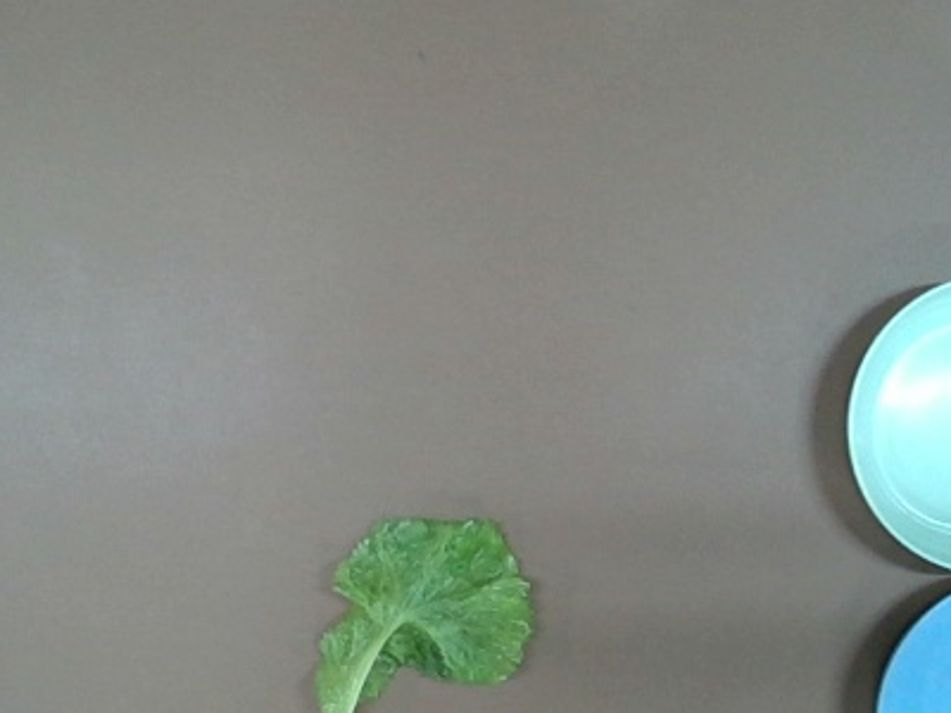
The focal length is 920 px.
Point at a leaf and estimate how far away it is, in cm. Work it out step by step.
Location: (433, 590)
Opposite edges: (322, 647), (519, 571)
Span in the image = √((519 - 322)² + (647 - 571)²) = 211 px
True span ≈ 14.1 cm
Distance = focal length · true span / span in the image = 920 · 14.1 / 211 = 61.5 cm
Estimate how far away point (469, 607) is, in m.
0.605
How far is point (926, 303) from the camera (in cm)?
60.1
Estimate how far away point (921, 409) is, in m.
0.617
